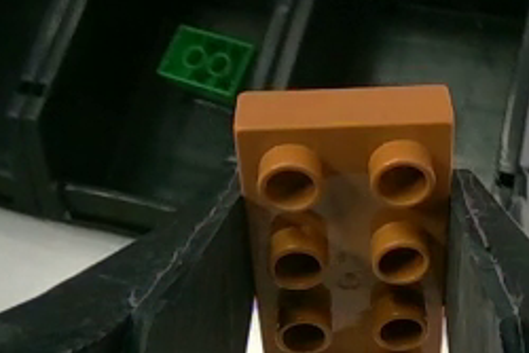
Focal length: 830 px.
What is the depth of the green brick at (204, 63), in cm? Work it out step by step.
Real size ≈ 3.6 cm
Opposite edges: (194, 92), (216, 32)
Size in the image = √((216 - 194)² + (92 - 32)²) = 64 px
Depth = focal length × real size / size in the image = 830 × 3.6 / 64 = 46.7 cm
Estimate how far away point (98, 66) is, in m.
0.444
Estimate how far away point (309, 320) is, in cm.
13.6
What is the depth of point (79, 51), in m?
0.426
